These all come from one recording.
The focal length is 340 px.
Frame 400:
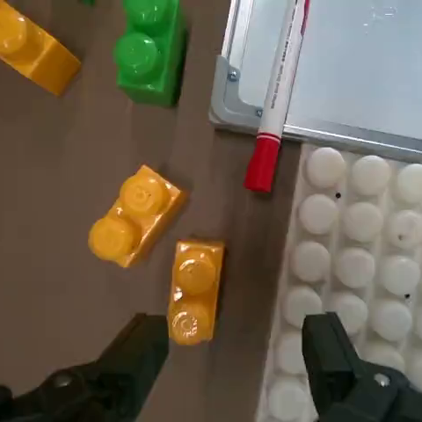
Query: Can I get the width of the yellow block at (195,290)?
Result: Roughly 3.1 centimeters.
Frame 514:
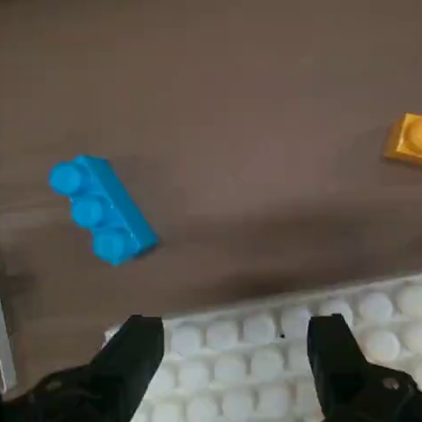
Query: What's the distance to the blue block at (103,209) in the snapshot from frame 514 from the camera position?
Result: Around 27.1 centimeters.
